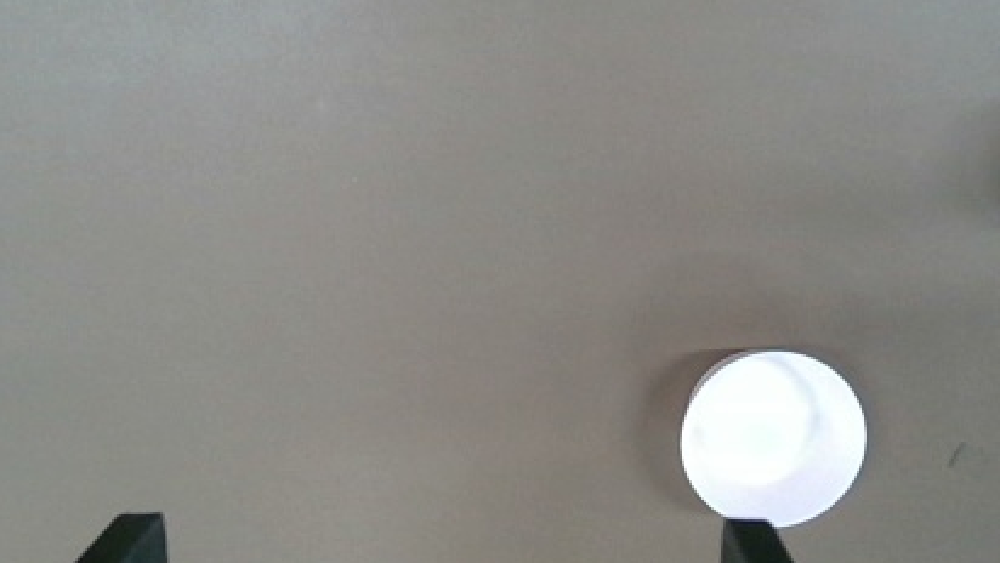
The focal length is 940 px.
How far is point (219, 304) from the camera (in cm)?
63.9
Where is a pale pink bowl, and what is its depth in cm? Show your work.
Position in the image: (773, 438)
Opposite edges: (682, 421), (866, 454)
Size in the image = sqrt((866 - 682)^2 + (454 - 421)^2) = 187 px
Physical size: about 12.3 cm
Depth = focal length * physical size / size in the image = 940 * 12.3 / 187 = 61.8 cm
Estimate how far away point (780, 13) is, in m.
0.605
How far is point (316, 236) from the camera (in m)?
0.631
